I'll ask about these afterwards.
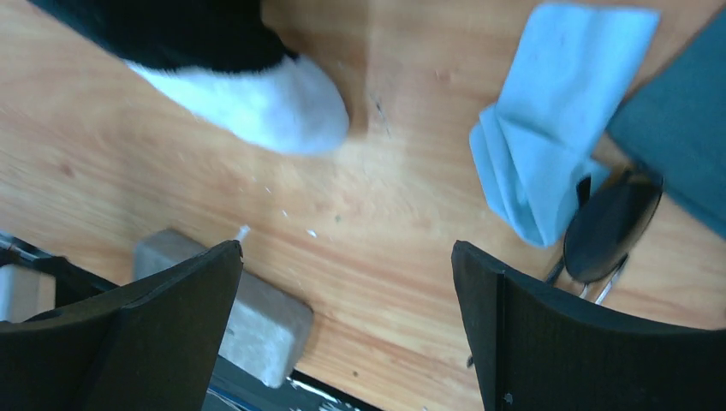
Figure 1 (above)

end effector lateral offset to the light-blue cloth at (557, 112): right 4 inches
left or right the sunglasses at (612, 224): right
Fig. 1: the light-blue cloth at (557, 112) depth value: 7 inches
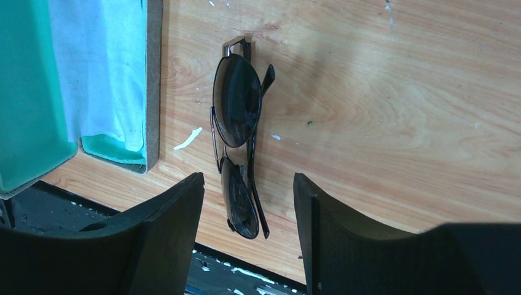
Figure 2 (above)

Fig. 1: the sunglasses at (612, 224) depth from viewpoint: 7 inches
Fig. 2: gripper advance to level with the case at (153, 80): 3 inches
